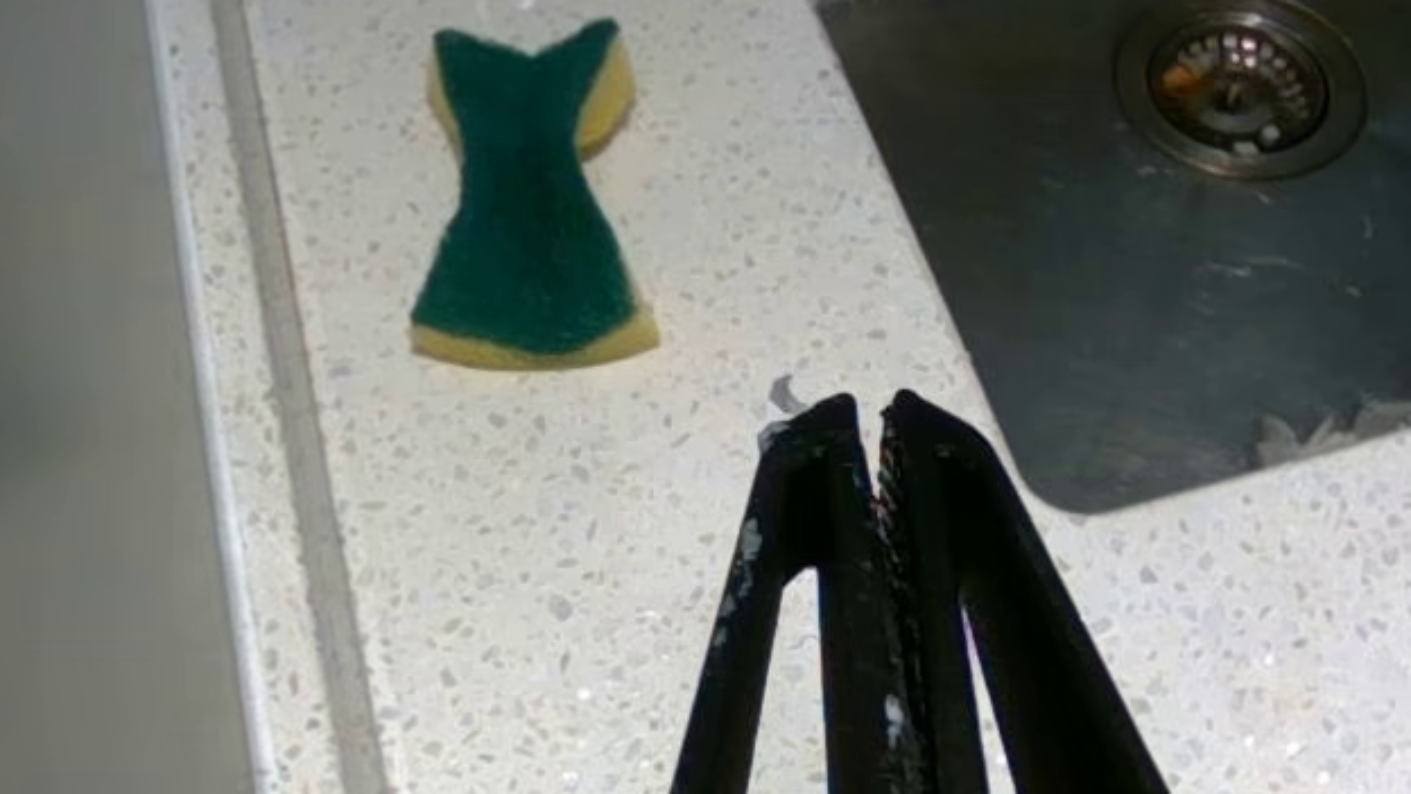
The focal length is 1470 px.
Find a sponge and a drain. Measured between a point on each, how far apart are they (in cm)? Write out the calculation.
Sponge: at (527, 306), depth ≈ 34.9 cm
Drain: at (1242, 91), depth ≈ 67.2 cm
Difference across the image ≈ 31.5 cm
Depth difference = 67.2 - 34.9 = 32.3 cm
Straight-line distance = √(difference across the image² + depth difference²) = √(31.5² + 32.3²) = 45.1 cm
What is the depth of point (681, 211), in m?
0.36
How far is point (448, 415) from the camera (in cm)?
33.8
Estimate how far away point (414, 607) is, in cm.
31.9
